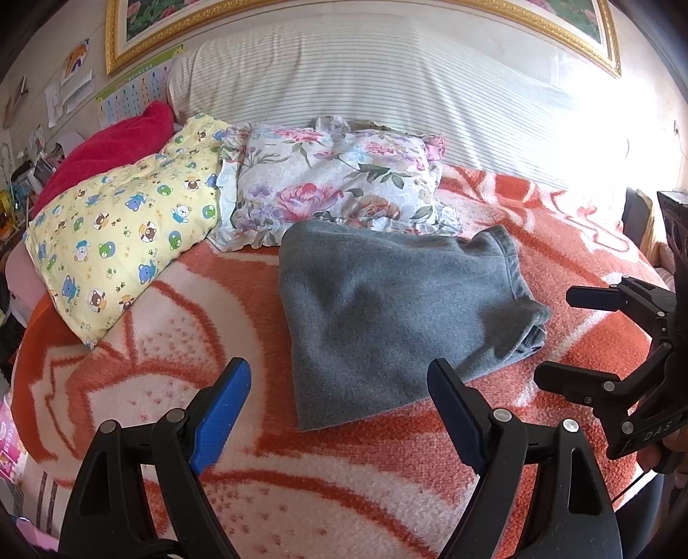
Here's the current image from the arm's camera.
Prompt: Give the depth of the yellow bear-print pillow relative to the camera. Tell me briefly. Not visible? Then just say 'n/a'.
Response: 289 millimetres or so.

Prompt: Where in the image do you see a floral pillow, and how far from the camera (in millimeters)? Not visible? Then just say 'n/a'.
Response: (340, 181), 431 millimetres

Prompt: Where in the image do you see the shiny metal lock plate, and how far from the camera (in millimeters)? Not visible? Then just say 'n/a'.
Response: n/a

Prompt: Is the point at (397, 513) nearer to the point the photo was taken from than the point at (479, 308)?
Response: Yep

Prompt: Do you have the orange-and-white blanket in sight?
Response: Yep

